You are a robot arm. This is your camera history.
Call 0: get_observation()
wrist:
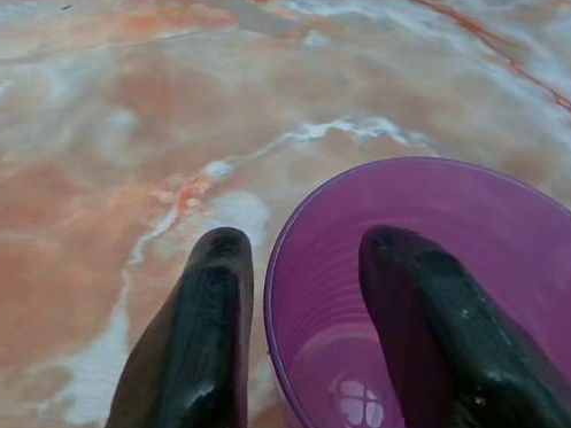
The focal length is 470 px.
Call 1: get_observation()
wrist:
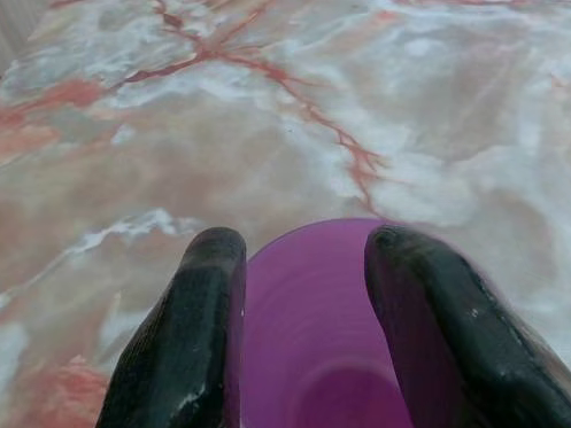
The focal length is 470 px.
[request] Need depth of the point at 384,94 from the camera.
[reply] Estimated at 31.0 centimetres.
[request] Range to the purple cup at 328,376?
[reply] It's about 19.2 centimetres away.
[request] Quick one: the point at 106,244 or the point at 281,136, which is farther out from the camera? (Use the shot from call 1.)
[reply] The point at 281,136 is more distant.
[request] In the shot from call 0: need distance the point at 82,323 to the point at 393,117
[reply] Roughly 19.0 centimetres in a straight line.
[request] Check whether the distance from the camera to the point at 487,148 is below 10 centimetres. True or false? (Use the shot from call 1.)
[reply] false
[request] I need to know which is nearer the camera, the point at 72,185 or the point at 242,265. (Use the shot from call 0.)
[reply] The point at 242,265, it seems.
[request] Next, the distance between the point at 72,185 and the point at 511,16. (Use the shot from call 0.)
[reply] Close to 34.6 centimetres.
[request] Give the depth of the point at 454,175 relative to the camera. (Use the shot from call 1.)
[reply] It's about 25.3 centimetres away.
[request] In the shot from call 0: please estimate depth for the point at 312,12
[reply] About 33.5 centimetres.
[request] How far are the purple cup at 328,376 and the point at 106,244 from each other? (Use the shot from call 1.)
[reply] My estimate is 14.0 centimetres.
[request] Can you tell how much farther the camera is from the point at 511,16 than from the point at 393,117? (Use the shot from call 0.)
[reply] 10.6 centimetres more distance.
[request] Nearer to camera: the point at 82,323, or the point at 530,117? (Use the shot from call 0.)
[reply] The point at 82,323.
